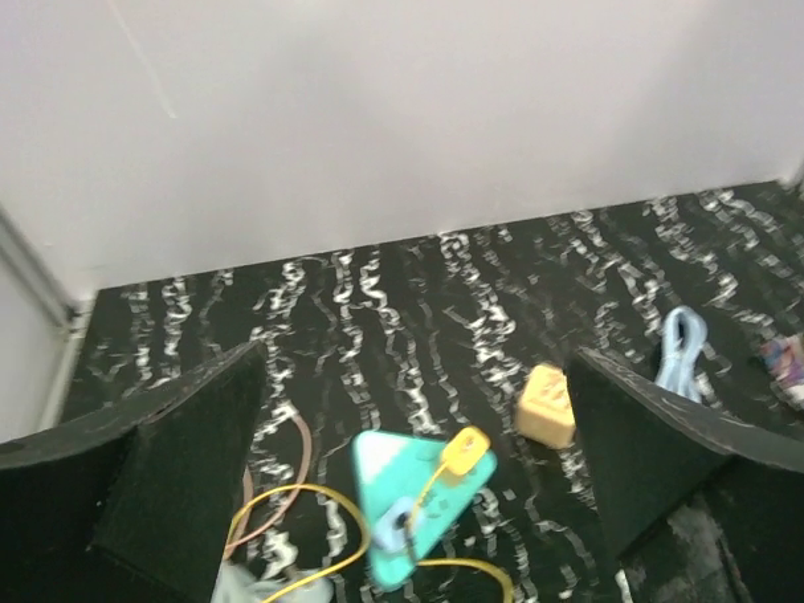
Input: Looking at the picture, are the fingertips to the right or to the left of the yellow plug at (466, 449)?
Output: left
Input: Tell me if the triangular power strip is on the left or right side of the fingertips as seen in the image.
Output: left
